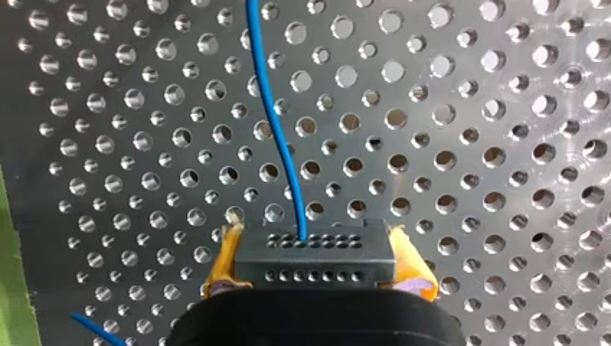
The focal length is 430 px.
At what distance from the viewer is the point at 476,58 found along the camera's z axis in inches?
7.08

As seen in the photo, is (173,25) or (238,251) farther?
(173,25)

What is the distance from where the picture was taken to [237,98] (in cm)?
19.9

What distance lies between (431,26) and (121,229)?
0.582 feet

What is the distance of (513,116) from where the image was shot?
18.3cm

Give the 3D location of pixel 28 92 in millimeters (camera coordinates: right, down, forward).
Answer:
(-137, -45, 213)

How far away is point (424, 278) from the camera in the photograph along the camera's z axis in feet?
0.391

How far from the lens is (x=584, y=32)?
172mm

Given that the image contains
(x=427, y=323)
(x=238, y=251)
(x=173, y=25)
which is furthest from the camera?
(x=173, y=25)

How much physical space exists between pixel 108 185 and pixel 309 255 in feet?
0.474

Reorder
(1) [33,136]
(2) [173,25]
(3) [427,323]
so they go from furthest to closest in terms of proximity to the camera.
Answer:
(1) [33,136], (2) [173,25], (3) [427,323]

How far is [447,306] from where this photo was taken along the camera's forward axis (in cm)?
20.9

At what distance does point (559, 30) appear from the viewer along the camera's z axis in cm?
17.3

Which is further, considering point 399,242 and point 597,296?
point 597,296

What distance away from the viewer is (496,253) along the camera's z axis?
19.9cm

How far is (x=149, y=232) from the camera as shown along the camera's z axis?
0.223 metres

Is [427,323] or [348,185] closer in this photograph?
[427,323]

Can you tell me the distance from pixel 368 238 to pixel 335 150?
3.20 inches

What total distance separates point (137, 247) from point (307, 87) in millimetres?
121

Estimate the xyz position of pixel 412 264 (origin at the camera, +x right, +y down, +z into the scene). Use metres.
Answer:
(0.030, 0.022, 0.122)

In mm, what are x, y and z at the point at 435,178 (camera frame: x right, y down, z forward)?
(58, -3, 195)

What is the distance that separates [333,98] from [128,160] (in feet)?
0.346
